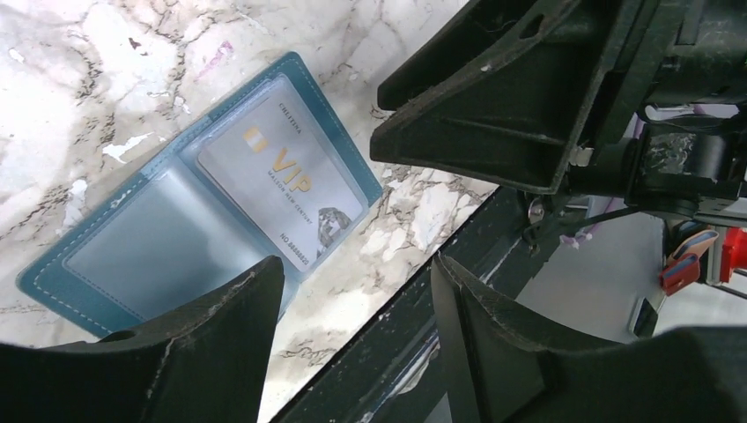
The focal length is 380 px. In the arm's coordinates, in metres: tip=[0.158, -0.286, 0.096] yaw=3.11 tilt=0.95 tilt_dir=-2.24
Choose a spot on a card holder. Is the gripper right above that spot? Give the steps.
Card holder: at (257, 189)
Where the gripper would land: (276, 234)
Error right in the picture ≈ -0.010 m
Error up in the picture ≈ 0.026 m
Picture right, in the arm's axes = (cos(yaw), sin(yaw)) = (cos(3.11), sin(3.11)) = (-1.000, 0.032)
Picture up, in the arm's axes = (-sin(yaw), cos(yaw)) = (-0.032, -1.000)
Move = error right × picture right + error up × picture up = -0.010 × (-1.000, 0.032) + 0.026 × (-0.032, -1.000) = (0.009, -0.026) m
New position = tip + move = (0.158, -0.286) + (0.009, -0.026) = (0.167, -0.312) m
Distance to move = √(0.009² + (-0.026)²) = 0.028 m
Lined up (within 0.02 m)? 0.028 ≥ 0.02, so no
